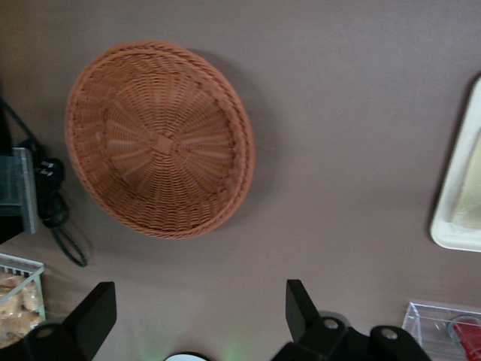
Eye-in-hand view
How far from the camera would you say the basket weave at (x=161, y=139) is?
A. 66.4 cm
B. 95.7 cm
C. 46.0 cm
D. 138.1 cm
C

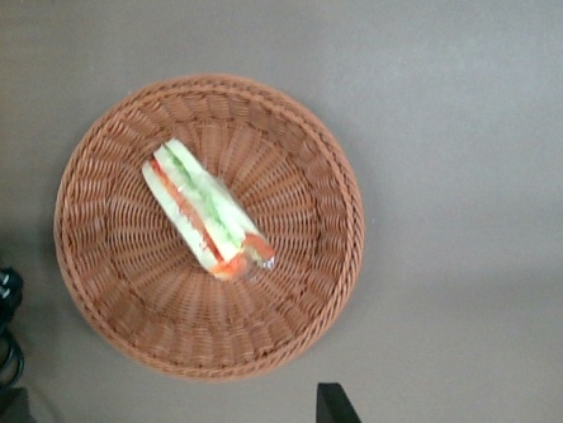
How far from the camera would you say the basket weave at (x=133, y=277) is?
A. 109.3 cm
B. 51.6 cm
B

